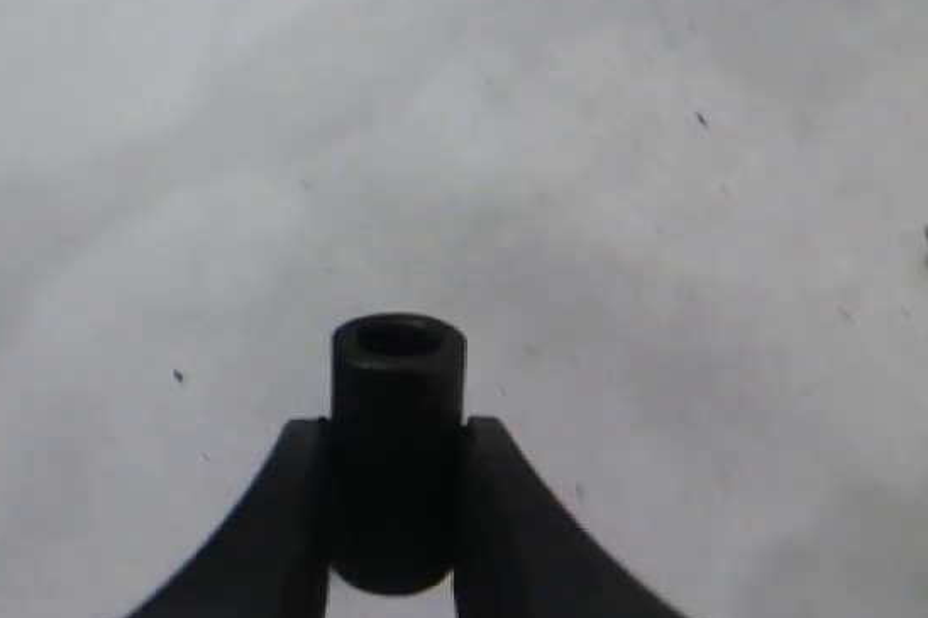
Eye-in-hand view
Do you know how wide the black cylindrical sleeve is? Answer in inches. Digits only.
0.7

Need to know how long the black cylindrical sleeve is before moving on. Answer in inches. Digits only.
1.4

Along the viewing direction, how far away is the black cylindrical sleeve? Answer in inches. Digits only.
4.0

